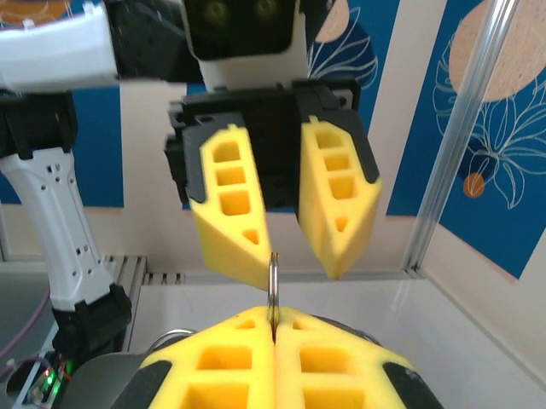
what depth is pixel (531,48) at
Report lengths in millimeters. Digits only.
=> 666
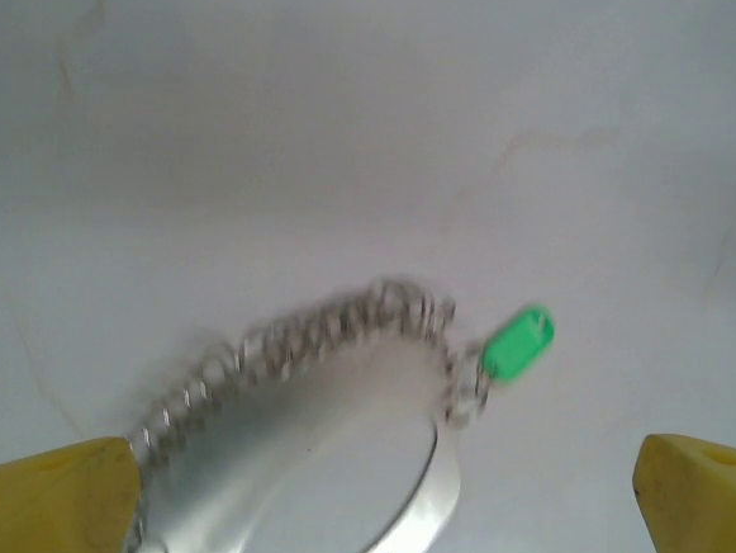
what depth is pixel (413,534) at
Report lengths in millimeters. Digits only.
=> 232
